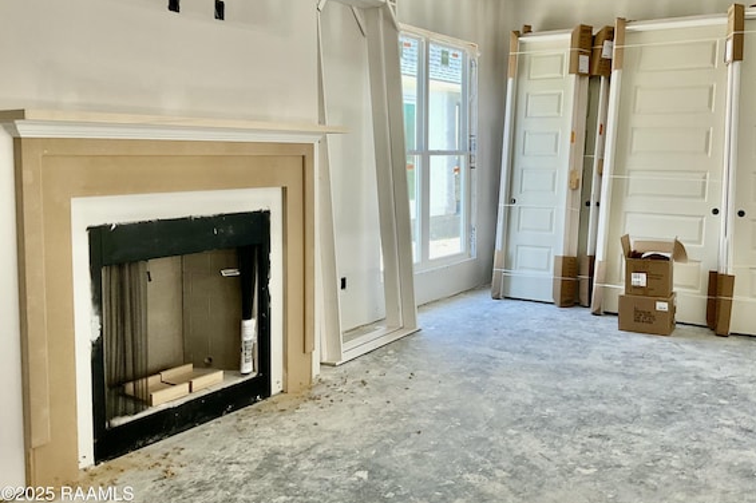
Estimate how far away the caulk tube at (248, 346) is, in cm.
340.2
